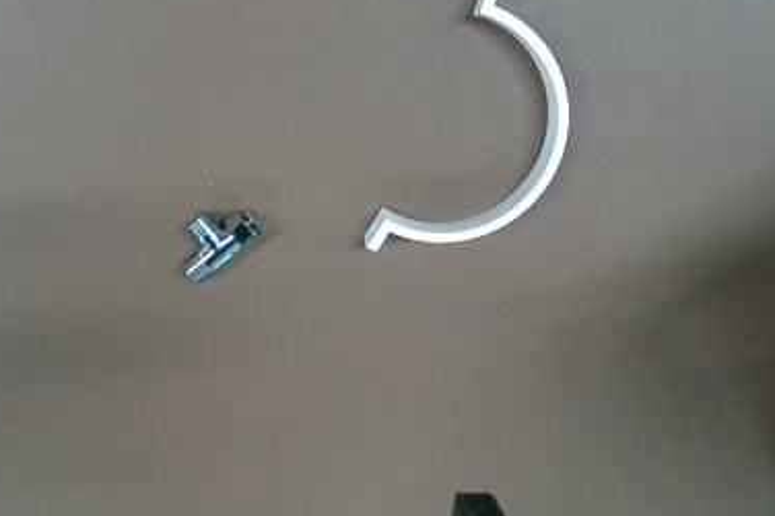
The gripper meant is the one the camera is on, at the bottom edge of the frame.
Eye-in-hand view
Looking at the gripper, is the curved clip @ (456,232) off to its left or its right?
Right for the curved clip @ (456,232).
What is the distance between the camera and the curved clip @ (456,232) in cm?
It's roughly 53.8 centimeters from the lens.
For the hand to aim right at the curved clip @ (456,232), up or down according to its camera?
Go up to aim at the curved clip @ (456,232).
